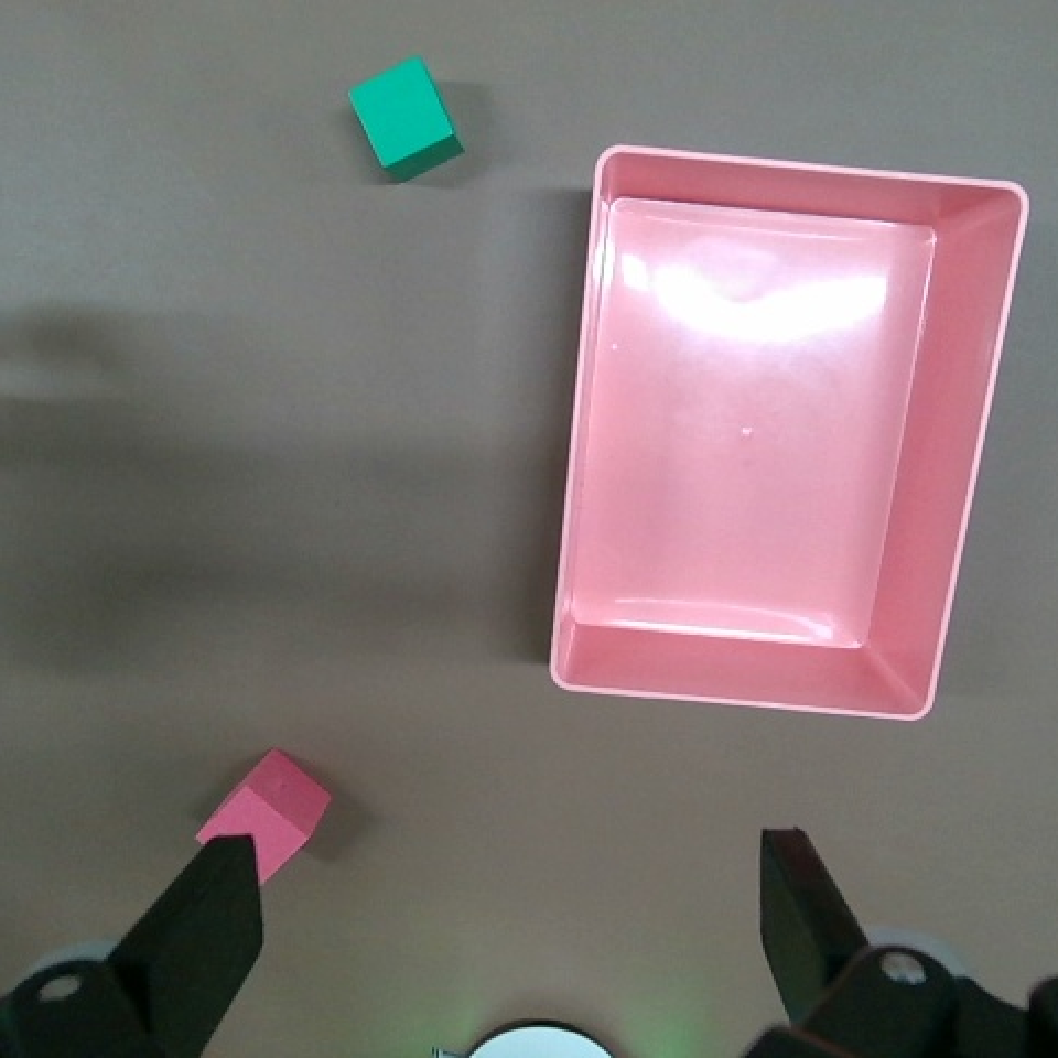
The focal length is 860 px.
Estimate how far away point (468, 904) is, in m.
0.685
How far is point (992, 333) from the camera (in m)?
0.491
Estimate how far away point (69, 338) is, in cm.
59.2
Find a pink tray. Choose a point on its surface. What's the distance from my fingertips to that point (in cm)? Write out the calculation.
Where the fingertips would meet: pixel (510, 843), depth ≈ 16.4 cm
Pink tray: pixel (748, 673), depth ≈ 57.4 cm
Ahead = object depth - fingertip depth = 57.4 - 16.4 = 41.0 cm
Right of the fingertips ≈ 13.3 cm
Down from the fingertips ≈ 3.5 cm
Total distance = √(ahead² + right² + down²) = √(41.0² + 13.3² + 3.5²) = 43.2 cm
